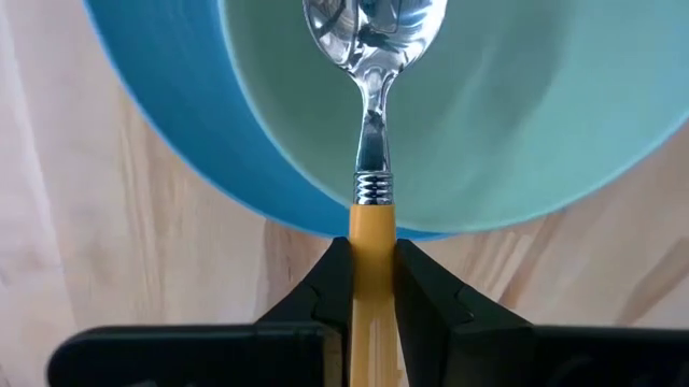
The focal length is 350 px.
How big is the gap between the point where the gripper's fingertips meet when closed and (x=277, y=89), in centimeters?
6.2

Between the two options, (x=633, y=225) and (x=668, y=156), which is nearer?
(x=668, y=156)

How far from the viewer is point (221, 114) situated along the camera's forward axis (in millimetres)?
175

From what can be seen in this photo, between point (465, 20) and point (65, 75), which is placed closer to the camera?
point (465, 20)

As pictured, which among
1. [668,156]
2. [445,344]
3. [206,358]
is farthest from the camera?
[668,156]

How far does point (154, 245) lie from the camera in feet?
0.76

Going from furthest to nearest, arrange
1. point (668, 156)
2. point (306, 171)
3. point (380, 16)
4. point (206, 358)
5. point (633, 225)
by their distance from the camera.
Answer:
point (633, 225)
point (668, 156)
point (306, 171)
point (380, 16)
point (206, 358)

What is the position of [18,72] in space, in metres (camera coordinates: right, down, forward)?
(-0.171, -0.064, 0.180)

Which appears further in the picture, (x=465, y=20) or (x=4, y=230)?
(x=4, y=230)

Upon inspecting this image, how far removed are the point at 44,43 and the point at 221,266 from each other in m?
0.16

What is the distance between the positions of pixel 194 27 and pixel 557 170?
16.6cm

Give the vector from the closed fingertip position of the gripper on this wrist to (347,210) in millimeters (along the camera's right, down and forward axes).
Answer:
(-10, -11, 83)

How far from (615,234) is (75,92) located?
336 mm

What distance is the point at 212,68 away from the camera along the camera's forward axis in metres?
0.17

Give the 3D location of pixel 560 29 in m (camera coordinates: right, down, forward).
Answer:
(0.086, -0.067, 0.139)

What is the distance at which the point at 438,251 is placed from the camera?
23.5cm

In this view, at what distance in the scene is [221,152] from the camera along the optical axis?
0.18 metres

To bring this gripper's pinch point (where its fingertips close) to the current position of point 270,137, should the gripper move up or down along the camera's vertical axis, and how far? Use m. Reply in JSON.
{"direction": "up", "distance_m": 0.038}

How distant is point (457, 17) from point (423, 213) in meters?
0.09

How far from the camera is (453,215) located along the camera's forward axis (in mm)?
129

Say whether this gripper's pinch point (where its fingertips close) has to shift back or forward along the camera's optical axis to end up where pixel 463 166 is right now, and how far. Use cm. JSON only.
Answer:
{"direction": "forward", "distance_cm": 3.4}

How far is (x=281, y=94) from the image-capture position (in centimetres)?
11.3

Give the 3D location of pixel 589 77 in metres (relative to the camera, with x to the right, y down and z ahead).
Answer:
(0.091, -0.044, 0.129)

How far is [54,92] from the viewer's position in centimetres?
18.4

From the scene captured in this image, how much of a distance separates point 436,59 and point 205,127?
0.12 m

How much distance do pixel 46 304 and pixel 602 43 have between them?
0.37 meters

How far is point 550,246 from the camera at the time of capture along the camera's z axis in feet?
0.77
